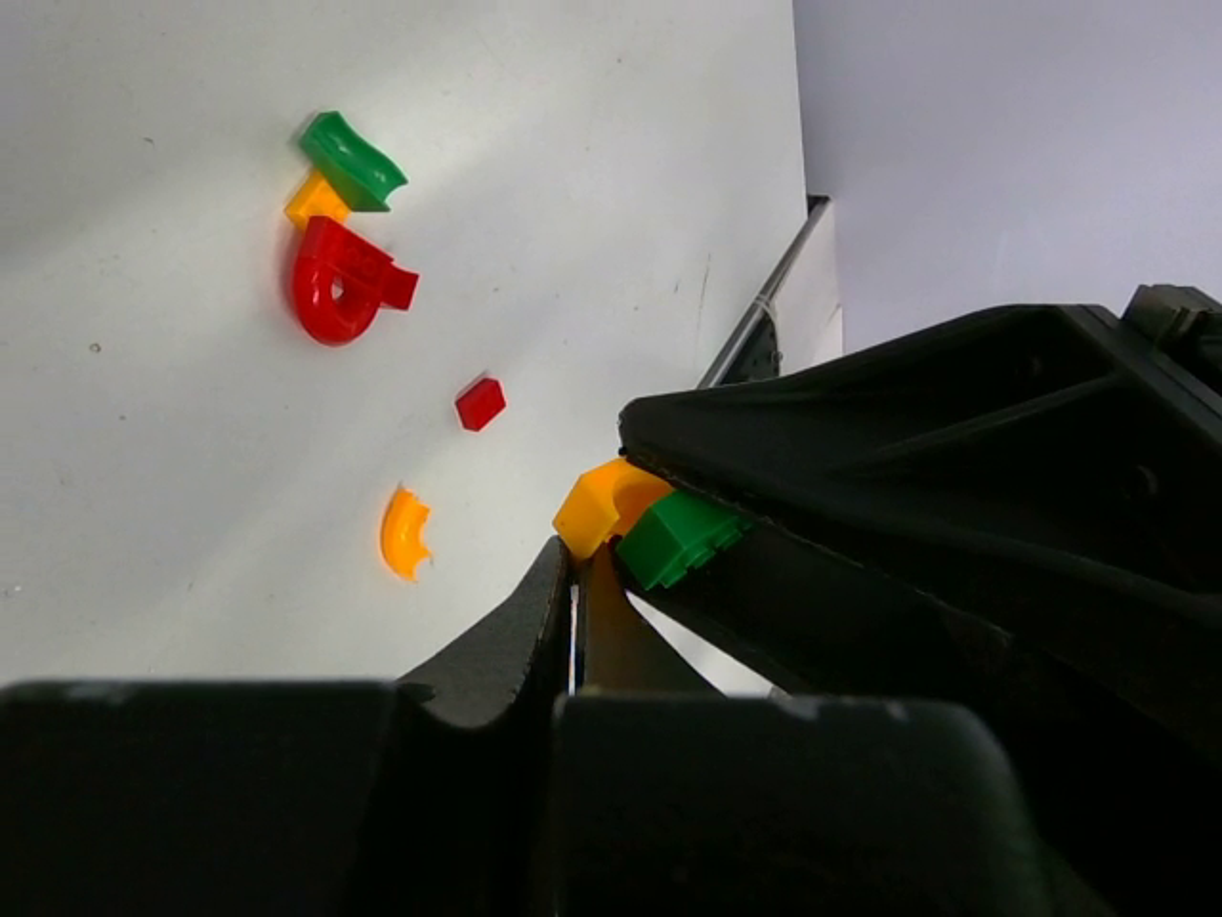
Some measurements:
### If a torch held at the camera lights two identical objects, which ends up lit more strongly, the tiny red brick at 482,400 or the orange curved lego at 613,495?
The orange curved lego.

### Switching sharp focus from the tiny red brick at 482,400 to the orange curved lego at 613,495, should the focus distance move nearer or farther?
Nearer.

